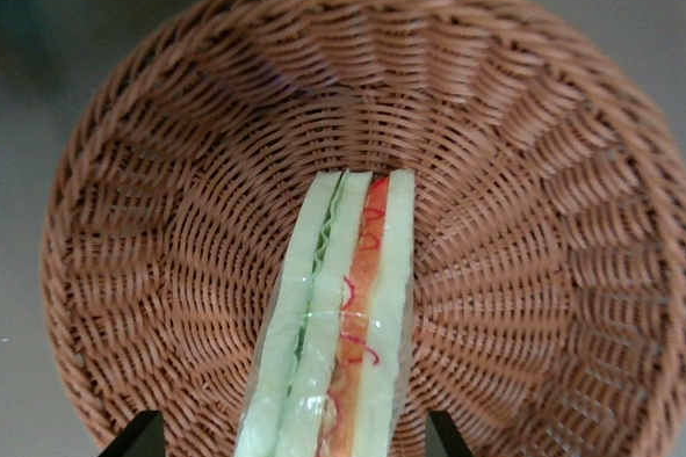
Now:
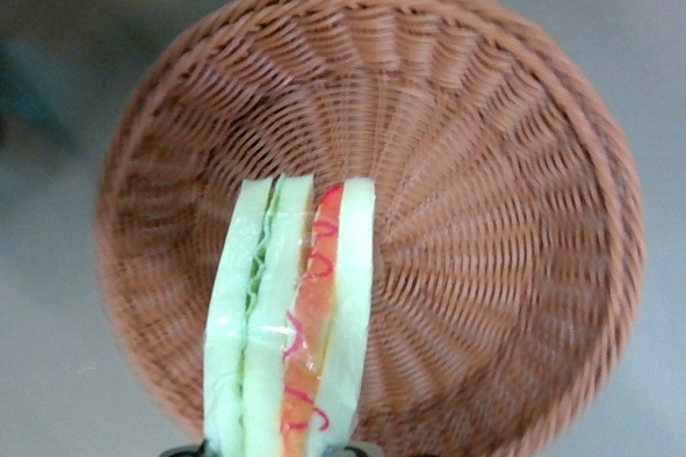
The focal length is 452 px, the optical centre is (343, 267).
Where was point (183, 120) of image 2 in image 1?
[197, 91]
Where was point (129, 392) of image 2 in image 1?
[44, 381]
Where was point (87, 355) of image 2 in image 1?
[5, 326]
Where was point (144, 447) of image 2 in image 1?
[44, 448]
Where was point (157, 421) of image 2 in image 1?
[67, 423]
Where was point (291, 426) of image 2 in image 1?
moved
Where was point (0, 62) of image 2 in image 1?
out of view
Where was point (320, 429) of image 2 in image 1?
moved
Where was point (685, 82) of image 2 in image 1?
out of view
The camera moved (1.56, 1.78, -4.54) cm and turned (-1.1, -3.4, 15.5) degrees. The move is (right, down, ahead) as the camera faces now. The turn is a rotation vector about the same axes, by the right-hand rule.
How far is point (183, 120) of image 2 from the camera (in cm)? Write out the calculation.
Same point in image 1: (197, 91)
Lens distortion: small
Without the rotation = (197, 91) rotated by (1.1, 3.4, -15.5) degrees = (183, 126)
Shift in y = 126 - 120 = 6 px, too small to triangulate
Estimated depth ~ 24.4 cm
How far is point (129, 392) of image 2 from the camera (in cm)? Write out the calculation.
Same point in image 1: (44, 381)
Lens distortion: small
Without the rotation = (44, 381) rotated by (1.1, 3.4, -15.5) degrees = (120, 437)
Shift in y = 437 - 392 = 45 px
Pixels from centre = 437 - 267 = 170 px
Depth = (focal length * move down - pixels from centre * move ahead) / shift = (452 * 1.78 - 170 * (-4.54)) / 45 = (804.56 - (-771.8)) / 45 = 1576.36 / 45 = 35.0 cm
